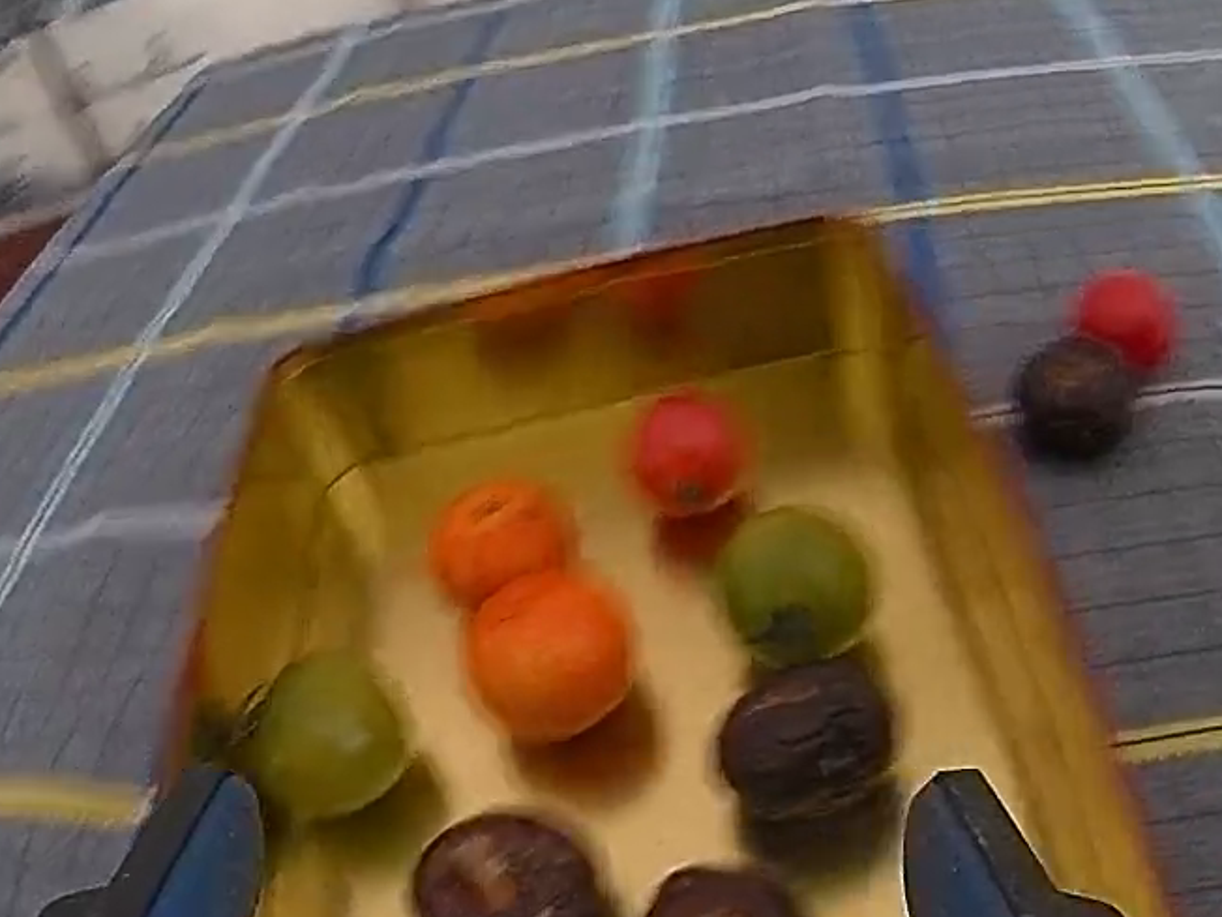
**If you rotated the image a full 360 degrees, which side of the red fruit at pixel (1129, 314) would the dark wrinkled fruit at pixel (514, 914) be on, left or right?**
left

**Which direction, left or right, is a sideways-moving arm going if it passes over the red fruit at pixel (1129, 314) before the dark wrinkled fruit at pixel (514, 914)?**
left

